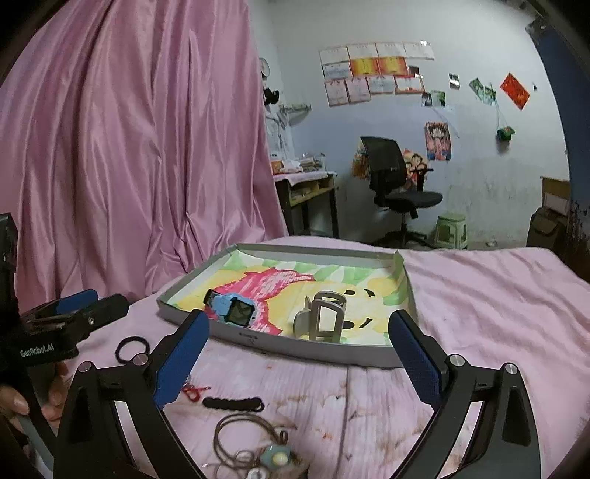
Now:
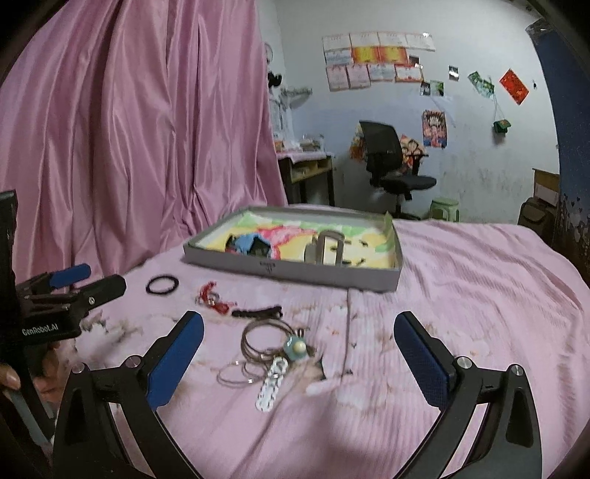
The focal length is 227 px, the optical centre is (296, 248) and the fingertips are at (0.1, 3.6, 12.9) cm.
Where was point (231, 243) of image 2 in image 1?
[208, 302]
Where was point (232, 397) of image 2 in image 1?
out of view
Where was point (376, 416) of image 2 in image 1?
out of view
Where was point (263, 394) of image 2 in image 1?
out of view
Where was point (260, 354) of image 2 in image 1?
[234, 459]
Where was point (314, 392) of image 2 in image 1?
out of view
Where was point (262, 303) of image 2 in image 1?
[240, 389]
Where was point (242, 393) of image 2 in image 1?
out of view
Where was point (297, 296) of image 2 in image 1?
[284, 378]
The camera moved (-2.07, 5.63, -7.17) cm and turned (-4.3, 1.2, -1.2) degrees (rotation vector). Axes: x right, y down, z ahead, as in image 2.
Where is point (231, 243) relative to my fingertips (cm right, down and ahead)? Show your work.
In image 1: (208, 302)
Lens distortion: too large to triangulate
Depth: about 36.9 cm
Right of the camera: about -10.9 cm
Down from the camera: about -0.8 cm
Offset = (right, down, depth) - fingertips = (-10.9, -0.8, 36.9) - (0.1, 3.6, 12.9) = (-11.0, -4.4, 24.0) cm
Would the fingertips close on that exact spot? no
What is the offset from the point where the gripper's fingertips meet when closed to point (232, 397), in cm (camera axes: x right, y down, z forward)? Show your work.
In image 1: out of view, so can't triangulate
Depth: about 14.5 cm
Right of the camera: about -5.0 cm
Down from the camera: about 11.7 cm
Offset = (right, down, depth) - fingertips = (-5.0, 11.7, 14.5) - (0.1, 3.6, 12.9) = (-5.1, 8.1, 1.6) cm
Would the fingertips close on that exact spot? no
